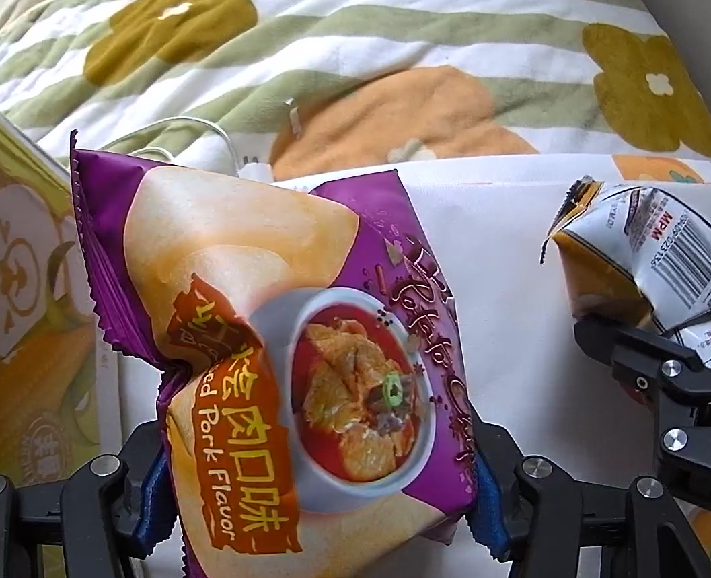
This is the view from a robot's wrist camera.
> Seen from the camera, which is farther off, pixel (463,196) or pixel (613,286)?
pixel (463,196)
> Seen from the camera, which is farther off, pixel (498,374) or pixel (342,293)?
pixel (498,374)
> Seen from the camera, which is farther off, pixel (133,406) or pixel (620,524)?
pixel (133,406)
> How much distance separates the camera from pixel (666,367)?
11 centimeters
> How far would I have to move to get from pixel (498,374) to pixel (342,293) in a straight line?
11 centimeters
